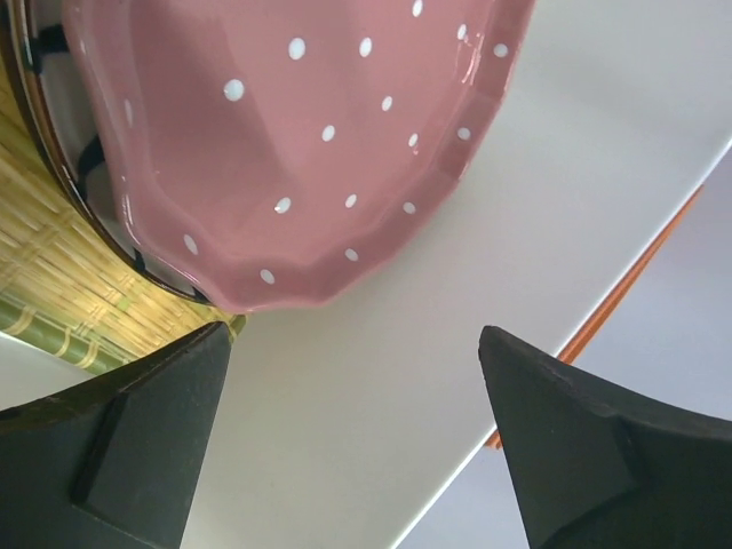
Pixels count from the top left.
whats the distance to the pink plate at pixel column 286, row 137 from the gripper fingers
Answer in a sentence.

The gap is 7 cm.

